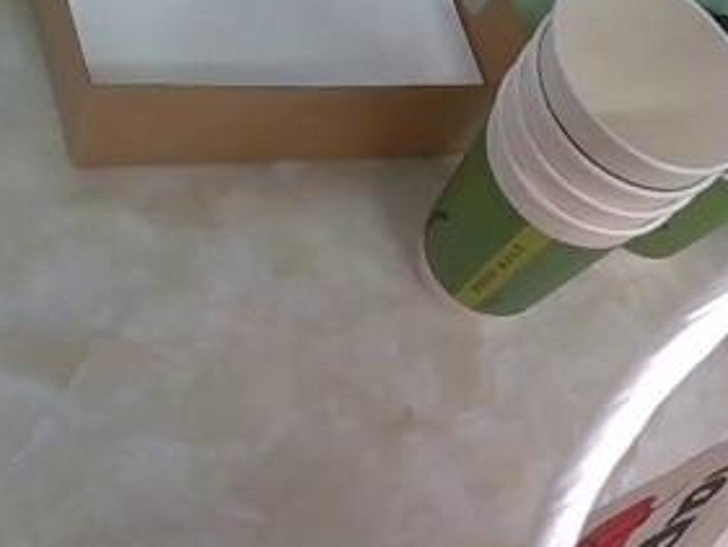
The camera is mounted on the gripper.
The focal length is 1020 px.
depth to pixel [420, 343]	47.0 centimetres
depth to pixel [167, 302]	43.6 centimetres
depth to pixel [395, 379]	45.6 centimetres
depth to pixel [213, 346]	43.3 centimetres
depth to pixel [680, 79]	37.9 centimetres
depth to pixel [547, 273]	43.0 centimetres
